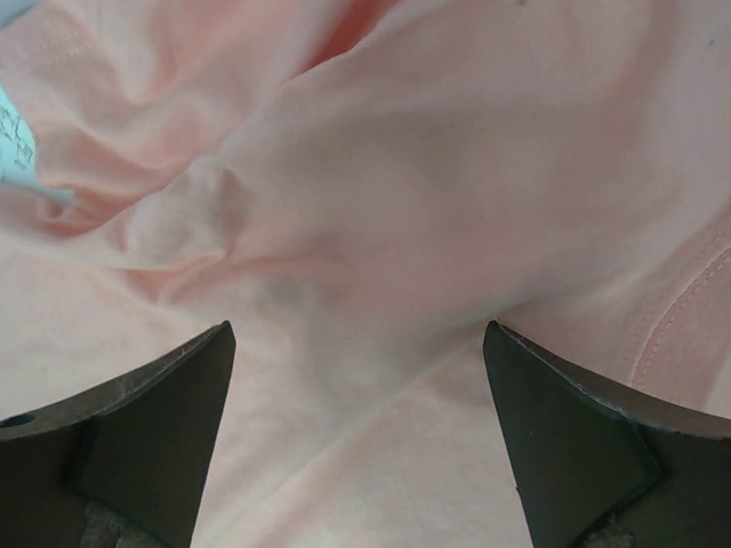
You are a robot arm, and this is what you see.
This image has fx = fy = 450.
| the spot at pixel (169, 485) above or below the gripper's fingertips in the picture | below |
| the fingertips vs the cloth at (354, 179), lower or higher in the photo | lower |
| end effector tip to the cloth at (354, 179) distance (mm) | 53 |
